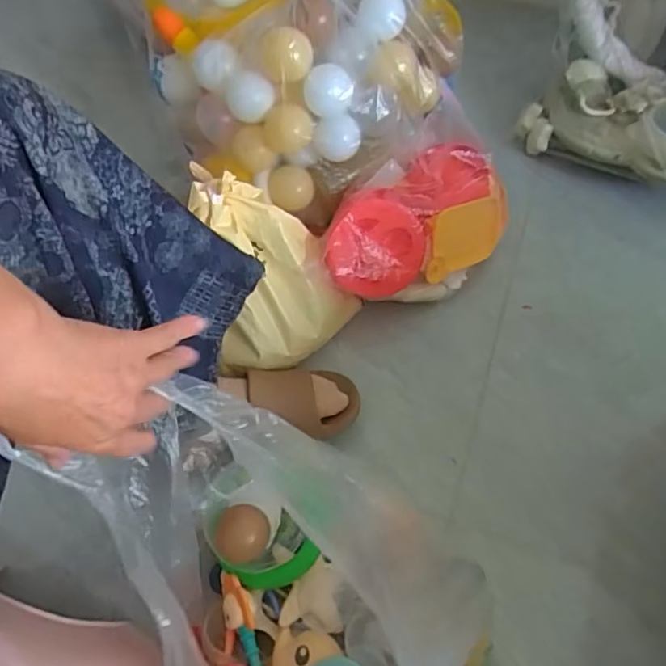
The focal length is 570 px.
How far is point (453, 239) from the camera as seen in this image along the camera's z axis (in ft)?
2.258

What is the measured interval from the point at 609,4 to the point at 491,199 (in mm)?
310

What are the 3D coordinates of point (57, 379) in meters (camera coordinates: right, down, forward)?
(-0.146, 0.025, 0.305)

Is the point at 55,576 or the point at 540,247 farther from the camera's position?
the point at 540,247

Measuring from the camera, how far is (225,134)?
0.668 meters

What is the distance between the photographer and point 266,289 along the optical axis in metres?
0.655

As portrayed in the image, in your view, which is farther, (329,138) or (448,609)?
(329,138)

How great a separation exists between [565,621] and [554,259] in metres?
0.436

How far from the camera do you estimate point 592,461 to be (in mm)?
658

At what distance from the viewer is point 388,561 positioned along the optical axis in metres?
0.419

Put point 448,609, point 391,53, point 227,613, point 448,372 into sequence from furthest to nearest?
point 448,372 > point 391,53 > point 227,613 > point 448,609

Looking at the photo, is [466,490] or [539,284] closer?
[466,490]

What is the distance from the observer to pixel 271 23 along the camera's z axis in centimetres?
59.0

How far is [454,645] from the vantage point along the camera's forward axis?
37.1 centimetres

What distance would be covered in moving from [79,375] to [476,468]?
0.482 m

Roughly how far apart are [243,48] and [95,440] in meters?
0.450

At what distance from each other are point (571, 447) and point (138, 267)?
1.690 feet

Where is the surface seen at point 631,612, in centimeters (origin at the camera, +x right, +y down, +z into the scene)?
(30.6, 28.6, 58.7)

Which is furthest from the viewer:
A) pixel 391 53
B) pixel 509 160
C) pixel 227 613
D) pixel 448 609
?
pixel 509 160

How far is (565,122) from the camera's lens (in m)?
0.789

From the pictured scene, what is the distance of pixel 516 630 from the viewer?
22.86 inches

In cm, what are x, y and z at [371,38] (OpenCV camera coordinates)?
(4.3, -32.7, 63.6)

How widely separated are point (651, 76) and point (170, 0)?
60.7 cm
